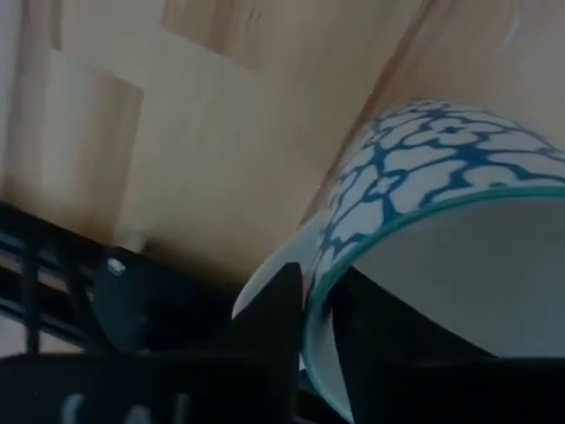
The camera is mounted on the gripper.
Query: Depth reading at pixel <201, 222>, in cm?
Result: 19.6cm
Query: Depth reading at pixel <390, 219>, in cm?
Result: 7.8cm
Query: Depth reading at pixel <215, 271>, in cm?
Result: 21.0cm
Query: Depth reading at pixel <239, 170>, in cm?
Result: 17.8cm
